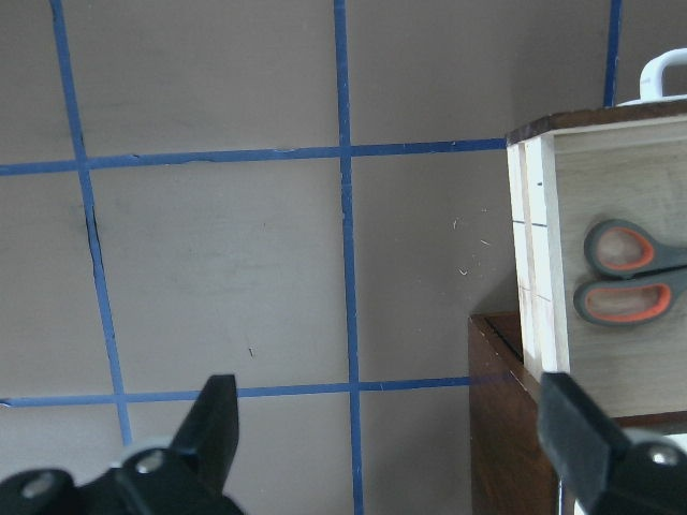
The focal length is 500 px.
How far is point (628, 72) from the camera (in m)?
0.444
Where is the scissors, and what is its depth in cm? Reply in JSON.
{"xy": [620, 251], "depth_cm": 35.8}
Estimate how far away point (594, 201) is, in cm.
35.7
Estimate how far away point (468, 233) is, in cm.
47.6
